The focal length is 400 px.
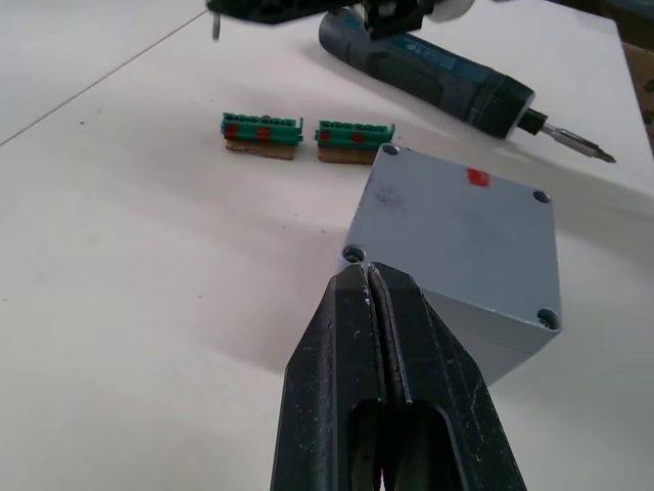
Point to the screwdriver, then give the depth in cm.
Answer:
(429, 72), 29.4 cm

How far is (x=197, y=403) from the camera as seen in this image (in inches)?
6.12

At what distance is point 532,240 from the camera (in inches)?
5.72

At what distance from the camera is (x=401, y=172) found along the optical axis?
0.537 ft

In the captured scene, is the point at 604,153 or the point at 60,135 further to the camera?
the point at 604,153

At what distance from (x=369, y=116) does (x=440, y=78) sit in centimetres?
5.8

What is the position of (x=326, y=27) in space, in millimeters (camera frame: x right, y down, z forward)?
(-1, -173, 320)

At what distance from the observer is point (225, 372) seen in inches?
6.48

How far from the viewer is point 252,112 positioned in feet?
0.918

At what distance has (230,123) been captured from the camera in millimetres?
243

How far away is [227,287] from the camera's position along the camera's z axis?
189 millimetres

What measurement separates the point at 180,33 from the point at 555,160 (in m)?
0.316

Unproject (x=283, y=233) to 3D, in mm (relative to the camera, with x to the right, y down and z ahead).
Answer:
(-23, -5, 215)

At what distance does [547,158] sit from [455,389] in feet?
0.929

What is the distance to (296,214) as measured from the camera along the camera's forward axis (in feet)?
0.740

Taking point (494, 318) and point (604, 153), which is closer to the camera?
point (494, 318)

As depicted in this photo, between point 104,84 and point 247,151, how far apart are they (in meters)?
0.124

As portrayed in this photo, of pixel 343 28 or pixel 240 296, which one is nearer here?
pixel 240 296

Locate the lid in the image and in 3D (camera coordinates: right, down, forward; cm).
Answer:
[462, 220], at (4.9, -0.9, 14.7)
